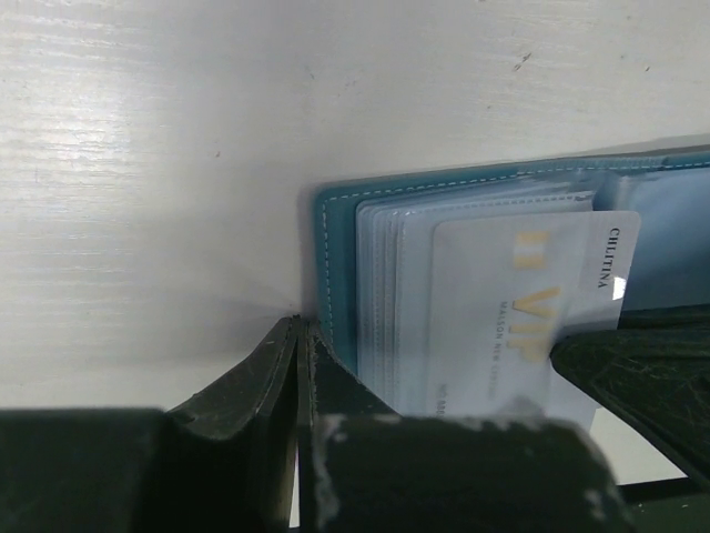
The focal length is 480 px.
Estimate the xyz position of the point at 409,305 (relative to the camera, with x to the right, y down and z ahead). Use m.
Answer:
(0.016, 0.011, 0.142)

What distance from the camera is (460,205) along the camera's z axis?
131 millimetres

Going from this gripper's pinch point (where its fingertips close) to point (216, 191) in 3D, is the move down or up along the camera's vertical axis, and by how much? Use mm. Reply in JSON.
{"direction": "up", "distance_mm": 37}

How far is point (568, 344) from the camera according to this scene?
14.8cm

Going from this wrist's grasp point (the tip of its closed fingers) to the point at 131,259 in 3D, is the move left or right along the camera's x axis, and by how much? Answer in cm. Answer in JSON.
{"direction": "left", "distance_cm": 4.3}

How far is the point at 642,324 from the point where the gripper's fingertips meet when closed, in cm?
10.5

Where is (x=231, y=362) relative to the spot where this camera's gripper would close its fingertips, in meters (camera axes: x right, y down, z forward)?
(-0.023, 0.012, 0.002)

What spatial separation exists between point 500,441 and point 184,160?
10.3cm

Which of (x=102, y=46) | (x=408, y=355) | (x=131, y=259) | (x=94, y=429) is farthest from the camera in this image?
(x=408, y=355)

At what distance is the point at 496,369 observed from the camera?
0.517ft

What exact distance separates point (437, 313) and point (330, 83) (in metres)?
0.07

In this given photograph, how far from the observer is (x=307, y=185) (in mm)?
126

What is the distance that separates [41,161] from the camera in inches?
4.19

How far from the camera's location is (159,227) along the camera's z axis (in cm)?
12.1

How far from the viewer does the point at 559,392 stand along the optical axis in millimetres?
167

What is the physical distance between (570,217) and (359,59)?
7.1 cm

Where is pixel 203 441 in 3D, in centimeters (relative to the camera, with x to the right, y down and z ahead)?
(-1.3, 1.5, 4.1)

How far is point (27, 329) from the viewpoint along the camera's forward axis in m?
0.13

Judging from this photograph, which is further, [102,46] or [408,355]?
[408,355]

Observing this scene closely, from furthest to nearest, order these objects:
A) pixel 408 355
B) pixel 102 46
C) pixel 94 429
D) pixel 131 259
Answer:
pixel 408 355 > pixel 131 259 > pixel 102 46 > pixel 94 429

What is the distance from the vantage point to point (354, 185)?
0.13 metres

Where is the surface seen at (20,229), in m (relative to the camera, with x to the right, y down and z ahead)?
(-0.083, -0.009, 0.113)

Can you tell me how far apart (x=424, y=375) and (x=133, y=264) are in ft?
0.31

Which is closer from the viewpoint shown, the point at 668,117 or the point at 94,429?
the point at 94,429

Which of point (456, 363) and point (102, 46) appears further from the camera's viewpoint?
point (456, 363)

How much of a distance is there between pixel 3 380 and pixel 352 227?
0.369 ft

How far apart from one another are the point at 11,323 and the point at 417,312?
0.12 m
